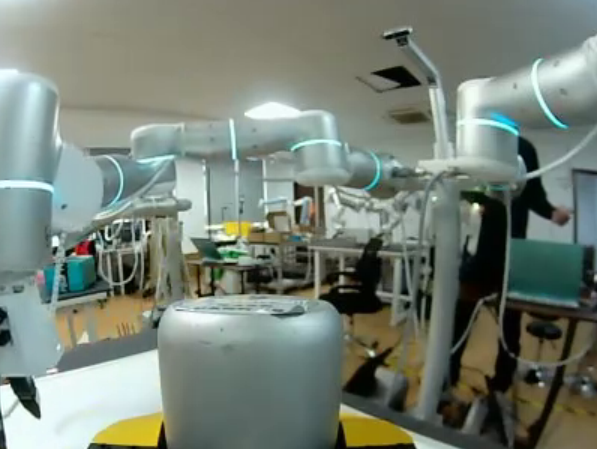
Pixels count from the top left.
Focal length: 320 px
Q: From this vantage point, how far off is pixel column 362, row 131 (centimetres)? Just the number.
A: 513.5
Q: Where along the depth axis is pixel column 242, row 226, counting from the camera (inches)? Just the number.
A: 194.8
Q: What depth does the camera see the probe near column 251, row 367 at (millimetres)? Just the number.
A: 63
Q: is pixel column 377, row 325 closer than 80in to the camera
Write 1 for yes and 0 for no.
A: 0
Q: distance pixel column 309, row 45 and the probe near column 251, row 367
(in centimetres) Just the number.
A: 304.0
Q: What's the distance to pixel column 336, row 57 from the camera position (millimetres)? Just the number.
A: 2808
